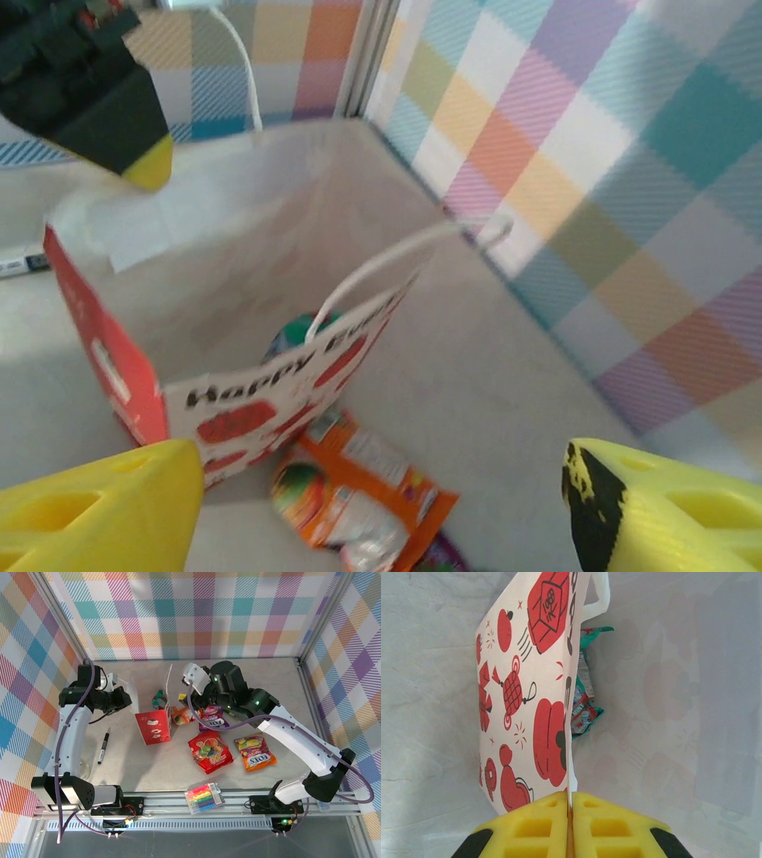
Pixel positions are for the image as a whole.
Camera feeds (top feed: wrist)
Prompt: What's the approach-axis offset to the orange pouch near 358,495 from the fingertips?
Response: Roughly 20.9 centimeters

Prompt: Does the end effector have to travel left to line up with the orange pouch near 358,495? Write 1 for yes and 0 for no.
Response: 1

